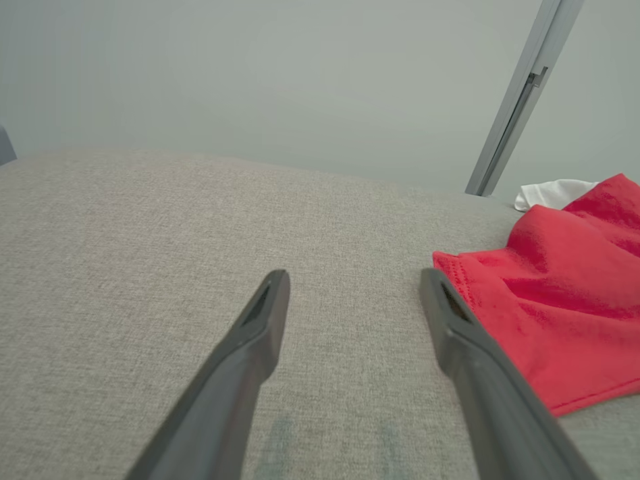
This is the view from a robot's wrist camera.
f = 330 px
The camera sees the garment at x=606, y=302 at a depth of 8 inches.
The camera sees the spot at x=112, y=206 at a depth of 11 inches.
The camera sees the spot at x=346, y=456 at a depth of 5 inches.
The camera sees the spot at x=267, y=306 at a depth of 4 inches.
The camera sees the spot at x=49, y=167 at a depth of 13 inches.
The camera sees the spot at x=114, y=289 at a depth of 8 inches.
